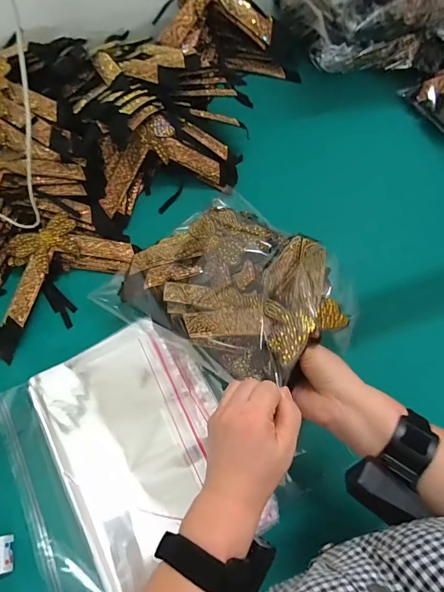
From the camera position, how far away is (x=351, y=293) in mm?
1022

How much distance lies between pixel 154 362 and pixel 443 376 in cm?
82.3

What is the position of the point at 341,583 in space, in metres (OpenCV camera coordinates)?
(0.074, 0.179, 0.225)

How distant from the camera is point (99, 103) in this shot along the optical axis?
0.554m

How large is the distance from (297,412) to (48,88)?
60.1 centimetres

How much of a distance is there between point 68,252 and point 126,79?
0.901ft

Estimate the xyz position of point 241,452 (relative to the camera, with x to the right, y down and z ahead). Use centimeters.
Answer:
(1.6, 12.7, 29.7)

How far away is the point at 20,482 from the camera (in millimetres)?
478

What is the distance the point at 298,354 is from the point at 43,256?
41.1 centimetres

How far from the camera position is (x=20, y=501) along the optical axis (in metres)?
0.469

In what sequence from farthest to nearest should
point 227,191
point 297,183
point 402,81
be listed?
point 297,183
point 402,81
point 227,191

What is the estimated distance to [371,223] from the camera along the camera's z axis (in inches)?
33.67

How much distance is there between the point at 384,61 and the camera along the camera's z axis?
675 mm

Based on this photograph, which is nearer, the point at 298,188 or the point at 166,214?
the point at 166,214

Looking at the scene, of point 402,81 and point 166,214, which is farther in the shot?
point 402,81

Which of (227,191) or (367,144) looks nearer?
(227,191)

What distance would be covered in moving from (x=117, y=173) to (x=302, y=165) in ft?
1.414

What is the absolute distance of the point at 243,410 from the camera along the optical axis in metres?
0.308

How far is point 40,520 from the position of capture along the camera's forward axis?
460mm

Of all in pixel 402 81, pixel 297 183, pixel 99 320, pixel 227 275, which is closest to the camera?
pixel 227 275

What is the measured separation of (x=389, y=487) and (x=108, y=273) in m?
0.461

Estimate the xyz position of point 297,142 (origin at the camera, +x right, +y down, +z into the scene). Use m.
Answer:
(0.162, -0.327, 0.806)

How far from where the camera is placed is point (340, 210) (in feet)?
2.838
